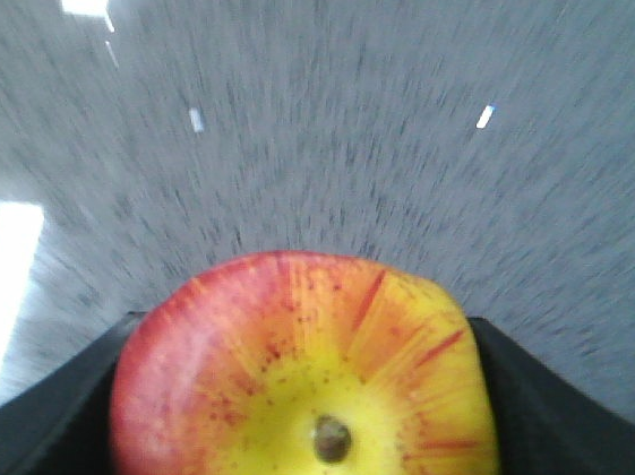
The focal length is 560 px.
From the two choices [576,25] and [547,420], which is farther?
[576,25]

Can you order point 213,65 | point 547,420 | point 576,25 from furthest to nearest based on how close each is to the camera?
point 576,25 → point 213,65 → point 547,420

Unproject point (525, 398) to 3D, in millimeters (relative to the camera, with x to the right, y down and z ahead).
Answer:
(30, 23, 82)

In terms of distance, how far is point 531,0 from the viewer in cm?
28.5

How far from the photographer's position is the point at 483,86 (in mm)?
268

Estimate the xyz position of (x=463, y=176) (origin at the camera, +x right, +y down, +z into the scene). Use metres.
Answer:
(0.066, -0.027, 0.252)

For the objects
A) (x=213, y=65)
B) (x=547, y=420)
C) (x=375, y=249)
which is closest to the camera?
(x=547, y=420)

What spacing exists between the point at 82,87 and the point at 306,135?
0.340 feet

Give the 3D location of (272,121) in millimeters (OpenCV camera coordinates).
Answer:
(-21, -53, 253)

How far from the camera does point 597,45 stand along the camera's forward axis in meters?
0.28

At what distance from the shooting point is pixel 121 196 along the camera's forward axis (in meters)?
0.24

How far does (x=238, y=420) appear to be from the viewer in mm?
82

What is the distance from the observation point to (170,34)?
26.3 cm

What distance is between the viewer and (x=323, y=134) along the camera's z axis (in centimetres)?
25.3

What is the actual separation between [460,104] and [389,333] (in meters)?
0.20

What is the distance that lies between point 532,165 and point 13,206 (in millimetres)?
227

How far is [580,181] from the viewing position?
25.6 centimetres

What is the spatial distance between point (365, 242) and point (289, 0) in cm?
12.9

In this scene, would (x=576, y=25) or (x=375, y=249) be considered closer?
(x=375, y=249)

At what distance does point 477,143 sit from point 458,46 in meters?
0.05

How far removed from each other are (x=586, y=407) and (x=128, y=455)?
67mm

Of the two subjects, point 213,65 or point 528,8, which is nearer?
point 213,65

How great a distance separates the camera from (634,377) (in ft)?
0.76
